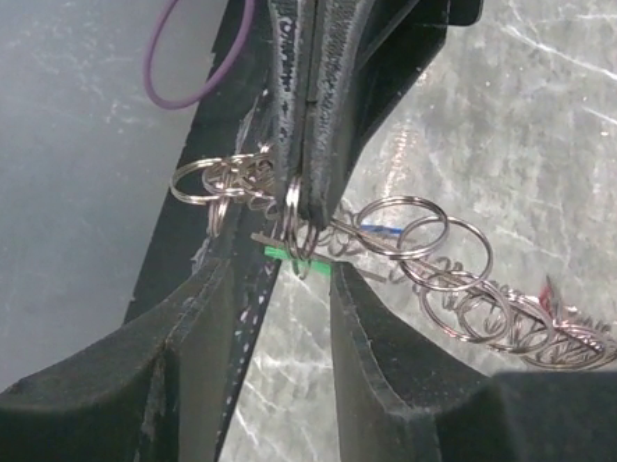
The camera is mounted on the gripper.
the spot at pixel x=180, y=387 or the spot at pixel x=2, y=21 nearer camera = The spot at pixel x=180, y=387.
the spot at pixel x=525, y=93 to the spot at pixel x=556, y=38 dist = 4.9 cm.
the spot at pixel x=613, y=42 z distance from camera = 43.0 cm.
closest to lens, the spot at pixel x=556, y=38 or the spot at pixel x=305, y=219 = The spot at pixel x=305, y=219.
